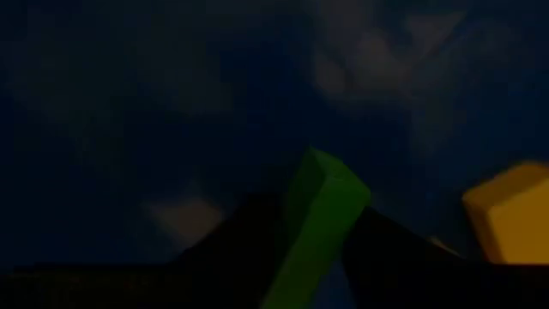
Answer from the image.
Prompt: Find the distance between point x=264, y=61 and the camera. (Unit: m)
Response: 0.087 metres or so.

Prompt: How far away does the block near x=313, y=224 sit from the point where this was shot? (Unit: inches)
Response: Around 3.3 inches.

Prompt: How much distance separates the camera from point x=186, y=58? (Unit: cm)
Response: Approximately 8.6 centimetres.

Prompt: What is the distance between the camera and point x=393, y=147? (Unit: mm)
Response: That's 96 millimetres.

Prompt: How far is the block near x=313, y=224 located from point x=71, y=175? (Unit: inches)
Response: I get 3.2 inches.

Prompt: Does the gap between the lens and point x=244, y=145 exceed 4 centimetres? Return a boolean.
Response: true

